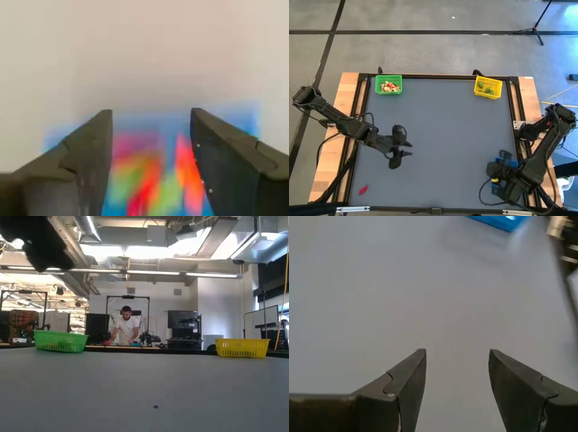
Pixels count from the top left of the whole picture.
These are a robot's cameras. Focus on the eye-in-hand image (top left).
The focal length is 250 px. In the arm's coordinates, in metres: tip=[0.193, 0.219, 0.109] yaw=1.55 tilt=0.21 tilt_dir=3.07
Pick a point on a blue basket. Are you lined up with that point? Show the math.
Blue basket: at (237, 119)
Where the gripper would land: (143, 78)
Offset right in the picture ≈ 0.085 m
Offset up in the picture ≈ -0.038 m
Picture right, in the arm's axes = (cos(yaw), sin(yaw)) = (cos(1.55), sin(1.55)) = (0.021, 1.000)
Picture up, in the arm's axes = (-sin(yaw), cos(yaw)) = (-1.000, 0.021)
Move = offset right · picture right + offset up · picture up = 0.085 · (0.021, 1.000) + (-0.038) · (-1.000, 0.021) = (0.040, 0.084) m
New position = tip + move = (0.193, 0.219) + (0.040, 0.084) = (0.233, 0.303) m
Distance to move = √(0.040² + 0.084²) = 0.093 m
Lined up (within 0.02 m)? 0.093 ≥ 0.02, so no
